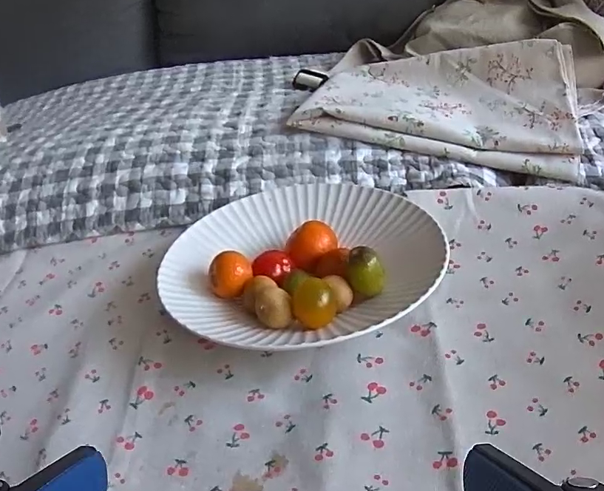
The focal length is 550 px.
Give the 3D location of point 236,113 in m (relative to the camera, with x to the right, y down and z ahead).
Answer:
(-0.078, -0.161, 0.653)

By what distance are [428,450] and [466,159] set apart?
0.32m

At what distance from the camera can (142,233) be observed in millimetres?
542

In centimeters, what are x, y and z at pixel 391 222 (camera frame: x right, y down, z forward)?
(7.3, -2.0, 44.8)

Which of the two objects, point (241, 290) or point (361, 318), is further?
point (241, 290)

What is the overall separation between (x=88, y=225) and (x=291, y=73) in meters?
0.44

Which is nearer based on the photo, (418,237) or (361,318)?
(361,318)

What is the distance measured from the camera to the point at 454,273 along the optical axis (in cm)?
42.5

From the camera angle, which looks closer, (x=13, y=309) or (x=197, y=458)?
(x=197, y=458)

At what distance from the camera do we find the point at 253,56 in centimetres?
95.8

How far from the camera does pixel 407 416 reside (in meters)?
0.31

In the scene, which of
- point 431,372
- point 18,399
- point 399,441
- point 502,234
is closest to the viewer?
point 399,441

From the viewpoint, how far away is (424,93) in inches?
24.98

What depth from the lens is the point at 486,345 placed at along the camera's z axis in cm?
35.4

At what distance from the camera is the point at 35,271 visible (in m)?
0.52

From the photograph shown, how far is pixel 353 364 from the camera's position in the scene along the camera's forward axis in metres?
0.36

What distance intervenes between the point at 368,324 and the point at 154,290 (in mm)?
206

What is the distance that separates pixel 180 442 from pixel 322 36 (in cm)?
78.1

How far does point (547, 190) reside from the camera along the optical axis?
476 millimetres

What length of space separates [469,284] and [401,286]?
68 millimetres

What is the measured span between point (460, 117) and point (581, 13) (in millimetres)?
235

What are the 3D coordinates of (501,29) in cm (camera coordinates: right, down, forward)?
(26.9, -30.0, 67.7)

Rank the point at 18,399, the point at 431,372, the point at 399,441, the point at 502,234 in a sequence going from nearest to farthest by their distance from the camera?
the point at 399,441
the point at 431,372
the point at 18,399
the point at 502,234
